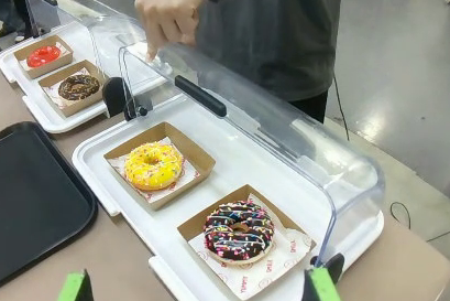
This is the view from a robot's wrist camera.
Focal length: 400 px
In a list sorted by increasing x-coordinate, would an object exactly at the image centre come before or after the black tray at [9, 200]?
=> After.
Would the centre of the photo get closer to the black tray at [9, 200] if the black tray at [9, 200] were nudged slightly leftward?
=> No.
